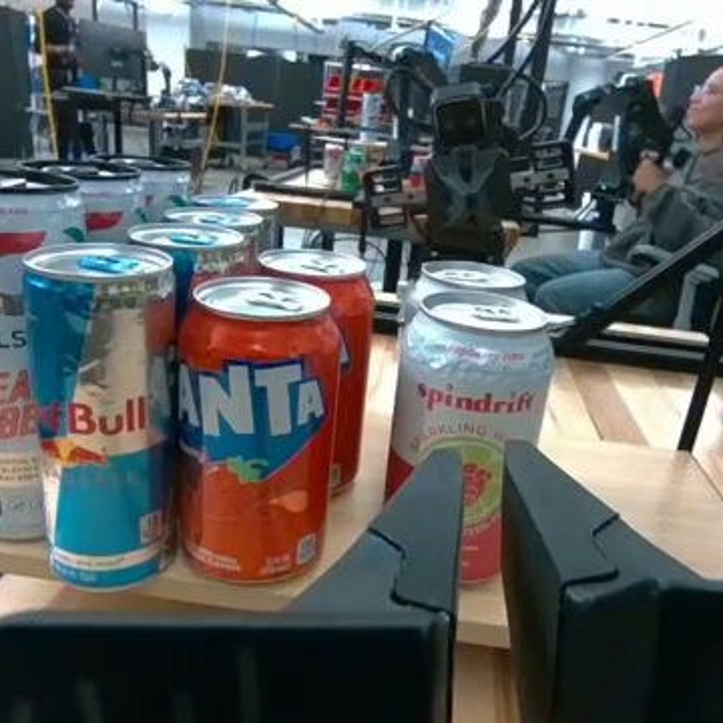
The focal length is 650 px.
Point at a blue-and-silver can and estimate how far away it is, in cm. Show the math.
Position in the image: (97, 284)
Opposite edges: (37, 416), (169, 416)
Apparent size = 169 - 37 = 132 px
True size ≈ 4.9 cm
Depth = focal length · true size / apparent size = 650 · 4.9 / 132 = 24.1 cm
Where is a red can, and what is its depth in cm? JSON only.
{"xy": [328, 270], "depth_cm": 32.5}
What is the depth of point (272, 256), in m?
0.334
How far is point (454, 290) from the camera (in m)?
0.312
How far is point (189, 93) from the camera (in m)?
4.878
